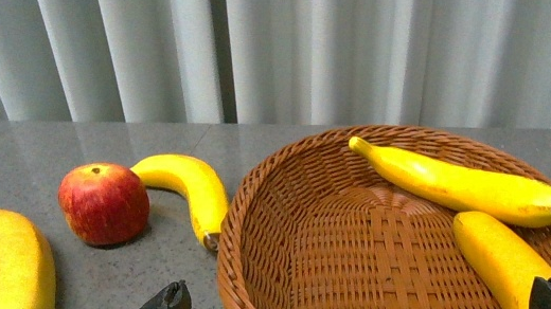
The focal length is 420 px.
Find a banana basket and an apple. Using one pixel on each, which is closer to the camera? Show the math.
Banana basket: at (351, 293), depth: about 30.7 cm
Apple: at (104, 201), depth: about 35.0 cm
Depths: 30.7 < 35.0
Closer to the camera: banana basket
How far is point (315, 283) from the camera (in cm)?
31.6
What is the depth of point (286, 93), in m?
0.668
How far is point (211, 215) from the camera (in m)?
0.357
